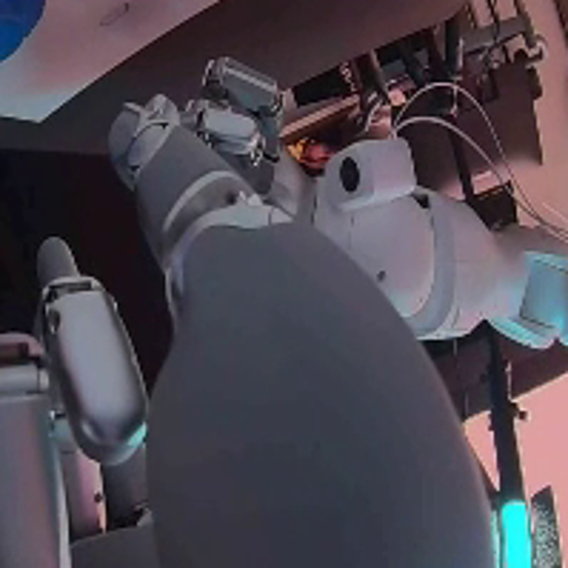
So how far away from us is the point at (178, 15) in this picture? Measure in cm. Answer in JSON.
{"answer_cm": 24.9}
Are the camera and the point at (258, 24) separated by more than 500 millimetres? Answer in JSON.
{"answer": false}
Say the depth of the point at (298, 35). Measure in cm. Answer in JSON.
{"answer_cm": 41.7}
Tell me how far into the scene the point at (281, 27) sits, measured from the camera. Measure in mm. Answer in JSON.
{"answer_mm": 368}
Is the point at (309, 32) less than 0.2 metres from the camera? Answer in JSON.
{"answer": false}
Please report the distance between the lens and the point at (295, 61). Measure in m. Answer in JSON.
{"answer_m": 0.512}
